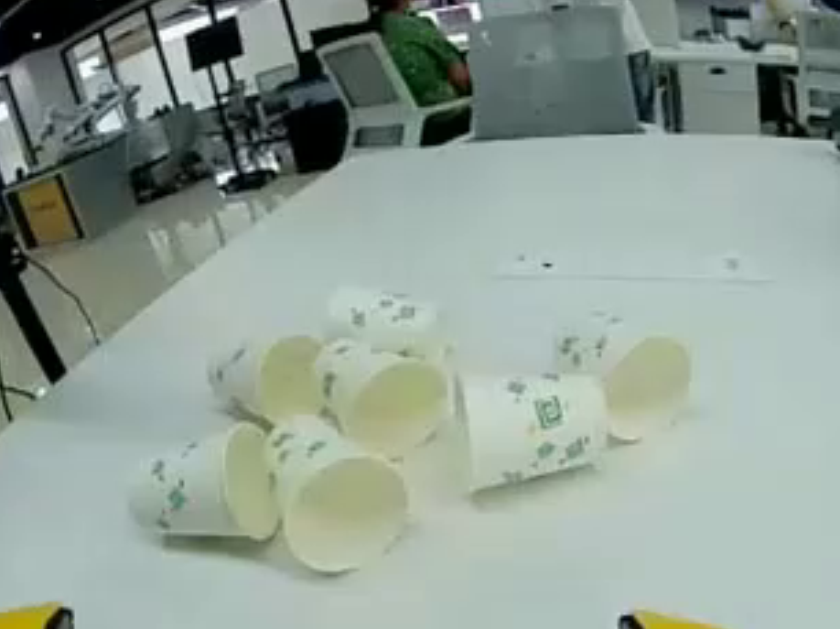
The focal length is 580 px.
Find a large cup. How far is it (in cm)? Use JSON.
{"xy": [646, 374], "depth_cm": 32.4}
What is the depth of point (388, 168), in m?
1.103
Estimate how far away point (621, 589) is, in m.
0.251
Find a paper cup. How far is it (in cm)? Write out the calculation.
Pixel: (341, 498)
Endpoints: (279, 503), (403, 478)
Size in the image = sqrt((403 - 279)**2 + (503 - 478)**2) = 126 px
Actual size ~ 6.8 cm
Distance = focal length * actual size / size in the image = 580 * 6.8 / 126 = 31.3 cm
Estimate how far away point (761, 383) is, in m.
0.340
